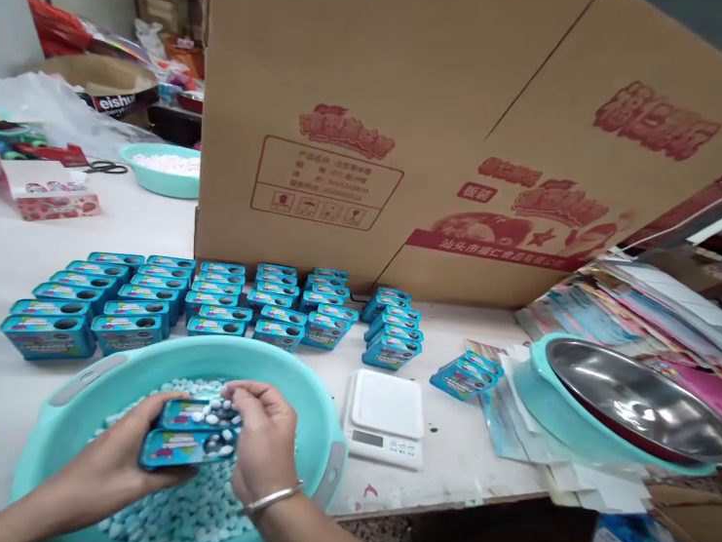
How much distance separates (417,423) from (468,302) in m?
0.52

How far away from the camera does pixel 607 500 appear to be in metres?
0.48

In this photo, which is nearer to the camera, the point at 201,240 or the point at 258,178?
the point at 258,178

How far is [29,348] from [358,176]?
594 millimetres

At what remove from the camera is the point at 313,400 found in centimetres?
40.0

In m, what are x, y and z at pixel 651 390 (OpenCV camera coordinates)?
(0.543, 0.300, 0.605)

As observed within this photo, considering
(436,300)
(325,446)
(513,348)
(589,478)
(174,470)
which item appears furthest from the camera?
(436,300)

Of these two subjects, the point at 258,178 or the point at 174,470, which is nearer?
the point at 174,470

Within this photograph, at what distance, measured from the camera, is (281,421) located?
0.27 m

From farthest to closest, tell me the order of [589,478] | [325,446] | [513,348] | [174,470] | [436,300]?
[436,300]
[513,348]
[589,478]
[325,446]
[174,470]

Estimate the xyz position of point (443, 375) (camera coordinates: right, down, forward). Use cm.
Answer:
(16.0, 27.3, 59.4)

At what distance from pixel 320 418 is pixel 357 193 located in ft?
1.57

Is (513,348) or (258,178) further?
(513,348)

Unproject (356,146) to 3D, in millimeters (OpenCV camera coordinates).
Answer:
(-10, -253, 494)

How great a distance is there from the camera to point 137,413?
9.35 inches

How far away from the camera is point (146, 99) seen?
1544 mm

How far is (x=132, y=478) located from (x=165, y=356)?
0.20 m

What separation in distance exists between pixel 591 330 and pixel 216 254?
934 mm

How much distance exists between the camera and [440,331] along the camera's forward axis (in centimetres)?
80.5

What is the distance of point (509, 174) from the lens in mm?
585

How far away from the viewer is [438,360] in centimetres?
70.7

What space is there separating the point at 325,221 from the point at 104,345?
1.481 feet

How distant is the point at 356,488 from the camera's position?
393 millimetres
